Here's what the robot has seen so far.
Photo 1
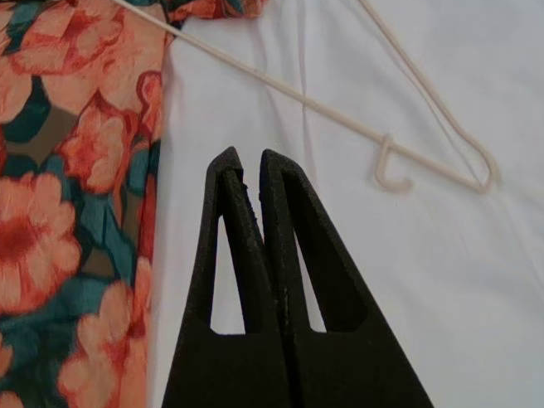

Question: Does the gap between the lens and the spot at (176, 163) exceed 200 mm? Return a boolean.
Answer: true

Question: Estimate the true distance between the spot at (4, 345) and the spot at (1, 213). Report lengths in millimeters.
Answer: Approximately 93 mm.

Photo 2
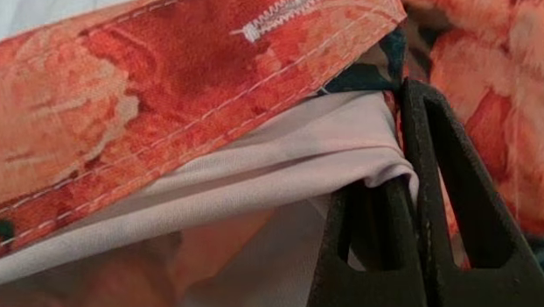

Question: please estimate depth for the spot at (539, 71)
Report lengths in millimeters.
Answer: 207 mm, roughly.

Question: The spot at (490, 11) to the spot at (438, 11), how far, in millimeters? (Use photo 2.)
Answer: About 24 mm apart.

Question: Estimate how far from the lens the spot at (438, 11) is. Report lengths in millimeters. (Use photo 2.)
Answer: Estimated at 232 mm.

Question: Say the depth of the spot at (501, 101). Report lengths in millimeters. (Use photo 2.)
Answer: I'd estimate 222 mm.

